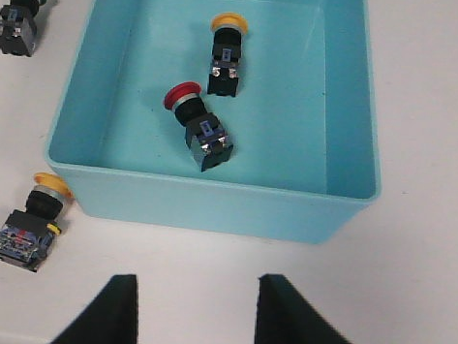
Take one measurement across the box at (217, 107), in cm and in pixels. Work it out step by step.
Physical size: about 24.0 cm
Endpoints: (59, 107), (372, 107)
Size in the image = 372 - 59 = 313 px
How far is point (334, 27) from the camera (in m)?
0.50
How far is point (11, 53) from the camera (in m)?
0.52
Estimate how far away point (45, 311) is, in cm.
39.3
